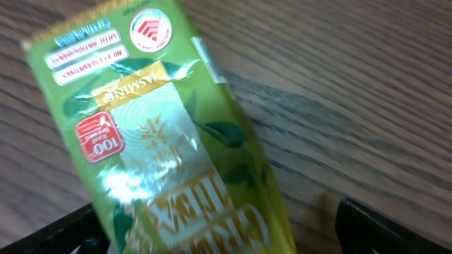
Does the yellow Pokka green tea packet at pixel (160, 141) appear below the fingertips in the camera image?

no

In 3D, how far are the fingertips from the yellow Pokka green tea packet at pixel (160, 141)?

1.6in

